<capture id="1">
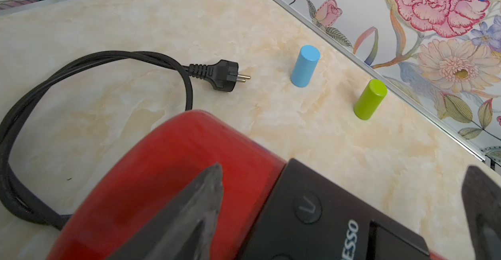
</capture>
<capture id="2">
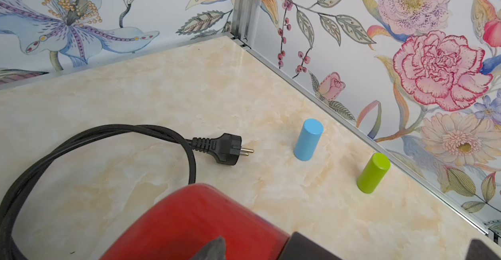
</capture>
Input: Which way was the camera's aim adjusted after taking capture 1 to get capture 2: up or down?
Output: up
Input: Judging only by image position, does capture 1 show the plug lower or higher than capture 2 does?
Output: higher
